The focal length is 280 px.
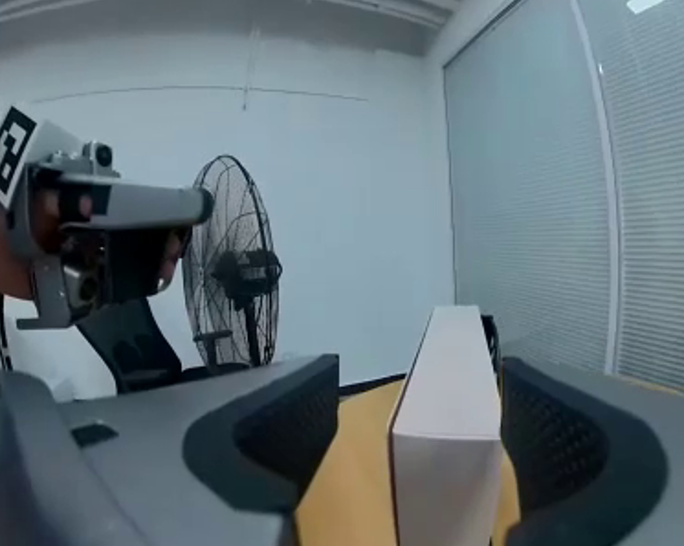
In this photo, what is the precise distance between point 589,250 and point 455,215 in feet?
3.252

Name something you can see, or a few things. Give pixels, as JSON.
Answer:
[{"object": "folder", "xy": [444, 479]}]

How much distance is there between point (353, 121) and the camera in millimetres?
1811

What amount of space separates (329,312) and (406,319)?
22.64 inches

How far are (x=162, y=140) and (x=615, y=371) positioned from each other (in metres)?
2.743

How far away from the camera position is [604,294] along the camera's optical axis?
2.523 feet

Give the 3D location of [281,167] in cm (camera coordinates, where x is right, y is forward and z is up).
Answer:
(-42.6, 179.8, 68.6)

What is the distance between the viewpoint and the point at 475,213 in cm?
150.9

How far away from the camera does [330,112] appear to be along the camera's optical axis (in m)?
1.783

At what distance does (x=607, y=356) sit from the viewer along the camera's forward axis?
769 millimetres

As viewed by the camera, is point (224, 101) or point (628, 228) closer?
point (628, 228)

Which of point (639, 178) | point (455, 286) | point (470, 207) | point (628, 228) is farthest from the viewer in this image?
point (455, 286)

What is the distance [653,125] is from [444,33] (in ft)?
5.539

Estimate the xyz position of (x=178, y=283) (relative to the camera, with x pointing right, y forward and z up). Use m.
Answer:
(-1.062, 1.794, -0.093)

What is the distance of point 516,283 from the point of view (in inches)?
49.32

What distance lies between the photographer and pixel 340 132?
5.940ft

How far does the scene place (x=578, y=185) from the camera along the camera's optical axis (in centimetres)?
80.2

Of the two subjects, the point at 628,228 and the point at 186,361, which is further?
the point at 186,361
